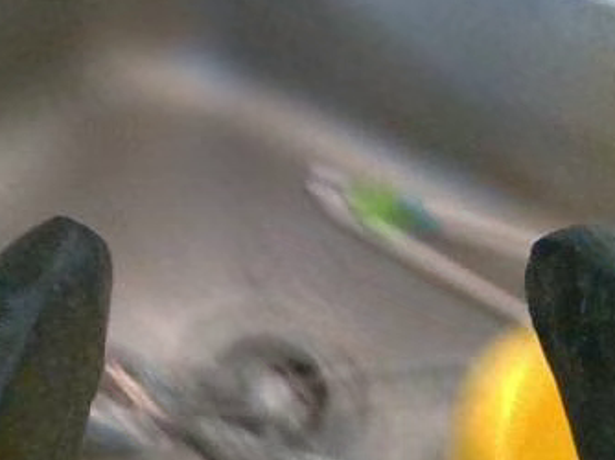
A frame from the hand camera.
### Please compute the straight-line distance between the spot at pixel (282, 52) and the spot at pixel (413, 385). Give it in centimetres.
17.2 centimetres

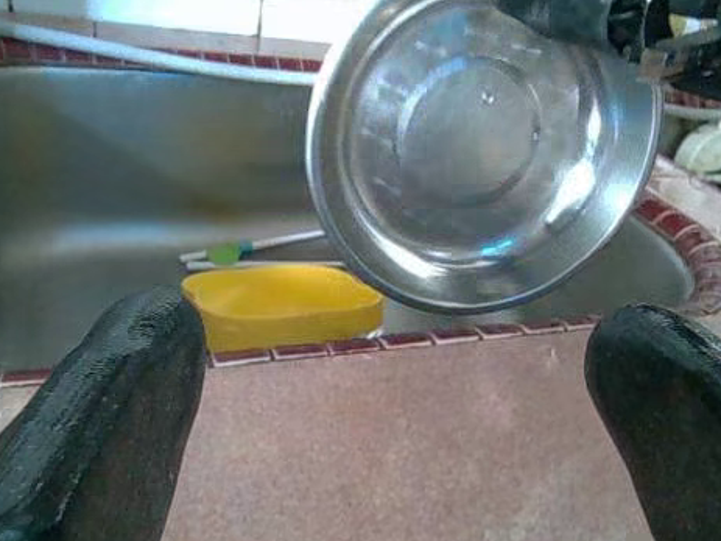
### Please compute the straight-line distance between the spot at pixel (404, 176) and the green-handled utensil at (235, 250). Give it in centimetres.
22.8 centimetres

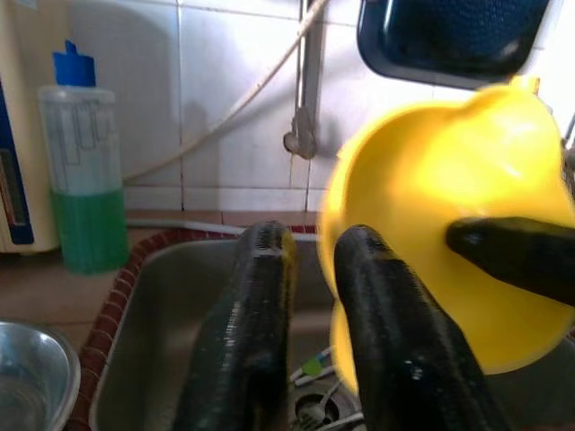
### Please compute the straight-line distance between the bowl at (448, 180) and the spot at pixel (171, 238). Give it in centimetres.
35.9 centimetres

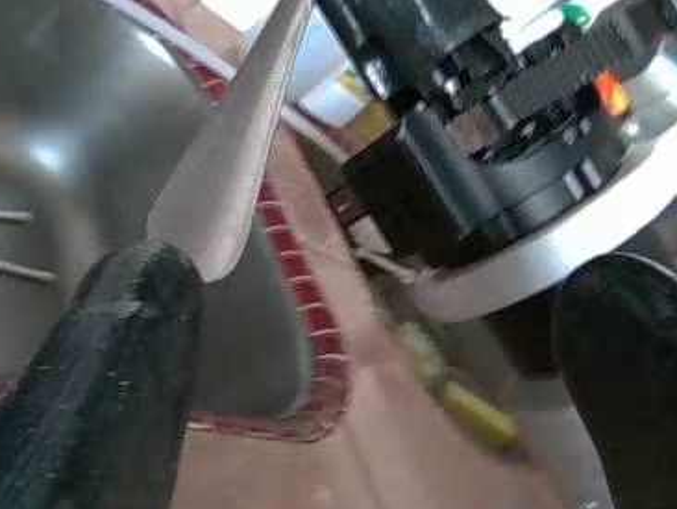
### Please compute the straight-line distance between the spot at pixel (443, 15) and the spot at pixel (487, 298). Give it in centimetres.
6.4 centimetres

